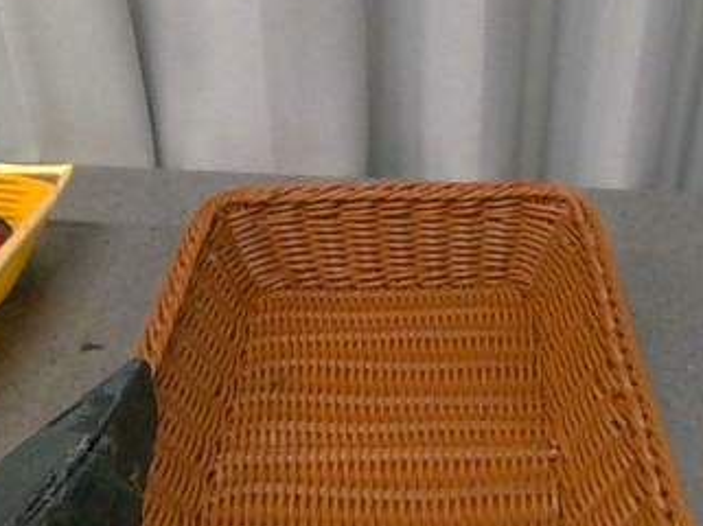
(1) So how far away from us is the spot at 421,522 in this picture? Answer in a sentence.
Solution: The distance between the camera and the spot at 421,522 comes out to 411 millimeters.
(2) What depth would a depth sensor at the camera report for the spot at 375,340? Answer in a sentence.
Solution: From the viewpoint of this photo, the spot at 375,340 is 519 millimeters away.
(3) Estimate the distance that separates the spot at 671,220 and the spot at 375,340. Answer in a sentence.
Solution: The real-world distance between the spot at 671,220 and the spot at 375,340 is approximately 266 millimeters.
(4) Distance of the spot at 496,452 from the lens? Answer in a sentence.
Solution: The image puts the spot at 496,452 at a depth of 443 millimeters.
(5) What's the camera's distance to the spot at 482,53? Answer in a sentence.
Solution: The range from the camera to the spot at 482,53 is 625 millimeters.
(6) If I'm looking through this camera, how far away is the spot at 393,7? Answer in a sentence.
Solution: The distance between the camera and the spot at 393,7 comes out to 635 millimeters.
